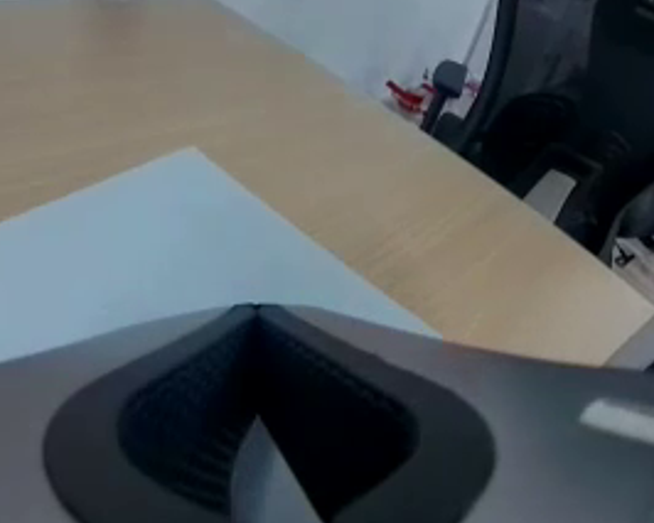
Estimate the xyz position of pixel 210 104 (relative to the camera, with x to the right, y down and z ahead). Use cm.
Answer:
(-10.5, -13.8, 30.1)

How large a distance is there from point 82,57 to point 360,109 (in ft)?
1.013

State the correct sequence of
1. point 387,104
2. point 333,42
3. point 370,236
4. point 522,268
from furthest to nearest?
1. point 387,104
2. point 333,42
3. point 522,268
4. point 370,236

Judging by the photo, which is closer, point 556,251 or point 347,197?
point 347,197

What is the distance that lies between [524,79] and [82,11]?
788 millimetres

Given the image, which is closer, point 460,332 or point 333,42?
point 460,332

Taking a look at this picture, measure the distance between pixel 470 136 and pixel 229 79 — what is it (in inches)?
25.19

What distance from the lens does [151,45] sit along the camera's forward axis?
34.7 cm

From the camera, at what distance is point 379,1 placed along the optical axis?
884 millimetres

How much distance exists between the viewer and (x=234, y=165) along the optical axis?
0.260 meters

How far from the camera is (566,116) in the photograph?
2.040 feet

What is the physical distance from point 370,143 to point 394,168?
37 mm

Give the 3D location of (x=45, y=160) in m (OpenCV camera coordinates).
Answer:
(-0.192, -0.057, 0.204)

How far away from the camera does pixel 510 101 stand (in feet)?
2.267

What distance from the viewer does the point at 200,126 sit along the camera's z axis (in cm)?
27.7

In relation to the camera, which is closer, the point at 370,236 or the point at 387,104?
the point at 370,236

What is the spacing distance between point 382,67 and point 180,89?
1021 mm

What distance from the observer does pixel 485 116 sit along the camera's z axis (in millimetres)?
748

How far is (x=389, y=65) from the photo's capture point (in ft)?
3.787

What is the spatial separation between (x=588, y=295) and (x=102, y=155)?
14.93 inches

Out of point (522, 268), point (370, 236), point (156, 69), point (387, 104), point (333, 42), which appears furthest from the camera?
point (387, 104)

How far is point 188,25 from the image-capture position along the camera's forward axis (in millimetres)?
410

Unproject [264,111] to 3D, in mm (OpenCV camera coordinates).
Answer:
(-57, -136, 319)
